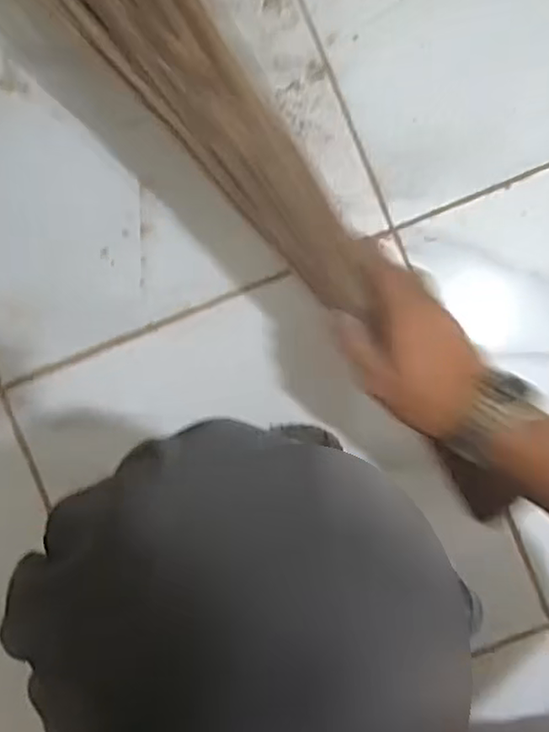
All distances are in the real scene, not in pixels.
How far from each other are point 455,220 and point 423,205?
3.3 cm

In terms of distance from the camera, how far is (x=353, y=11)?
0.605 m

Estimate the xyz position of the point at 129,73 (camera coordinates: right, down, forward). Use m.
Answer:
(-0.106, -0.215, 0.474)

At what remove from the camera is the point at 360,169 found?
614mm

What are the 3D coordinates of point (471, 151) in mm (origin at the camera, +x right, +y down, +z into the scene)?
(184, -201, 604)

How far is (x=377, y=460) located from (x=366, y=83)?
1.195ft

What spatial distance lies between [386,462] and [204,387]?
197 millimetres

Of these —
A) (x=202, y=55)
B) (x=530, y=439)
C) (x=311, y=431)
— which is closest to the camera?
(x=530, y=439)

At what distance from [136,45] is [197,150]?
0.277ft

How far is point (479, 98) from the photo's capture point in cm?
59.8

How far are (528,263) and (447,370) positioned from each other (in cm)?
22.9

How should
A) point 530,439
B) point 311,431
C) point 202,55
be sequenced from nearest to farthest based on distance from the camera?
1. point 530,439
2. point 202,55
3. point 311,431

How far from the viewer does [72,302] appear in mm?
623

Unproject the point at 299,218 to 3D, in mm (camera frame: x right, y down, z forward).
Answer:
(18, -107, 468)

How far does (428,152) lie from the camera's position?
609mm

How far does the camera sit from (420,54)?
1.969 ft

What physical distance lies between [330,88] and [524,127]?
183mm

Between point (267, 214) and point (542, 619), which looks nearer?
point (267, 214)

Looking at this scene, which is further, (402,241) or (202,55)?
(402,241)

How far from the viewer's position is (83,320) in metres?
0.623

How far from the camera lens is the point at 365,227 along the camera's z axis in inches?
24.03

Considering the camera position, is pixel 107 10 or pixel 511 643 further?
pixel 511 643

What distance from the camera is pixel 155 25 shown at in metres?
0.456
